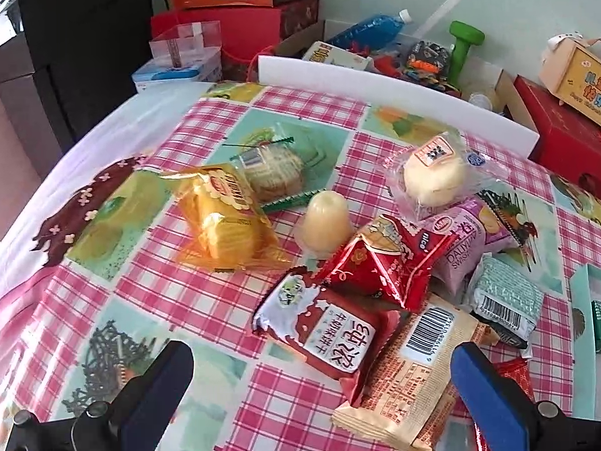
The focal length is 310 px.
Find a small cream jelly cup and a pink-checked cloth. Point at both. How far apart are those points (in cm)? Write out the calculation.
Small cream jelly cup: pixel (326, 225), depth: about 21.2 cm
Pink-checked cloth: pixel (240, 437), depth: about 15.4 cm
Gap in the image plane: about 13.7 cm
Depth gap = 21.2 - 15.4 = 5.8 cm
Distance = sqrt(gap in the image plane^2 + depth gap^2) = sqrt(13.7^2 + 5.8^2) = 14.9 cm
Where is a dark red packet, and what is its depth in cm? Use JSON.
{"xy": [326, 335], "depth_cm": 16.9}
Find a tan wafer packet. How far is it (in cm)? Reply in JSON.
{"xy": [414, 380], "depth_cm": 15.2}
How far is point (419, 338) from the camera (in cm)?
17.0
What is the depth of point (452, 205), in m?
0.231
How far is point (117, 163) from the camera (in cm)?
26.8
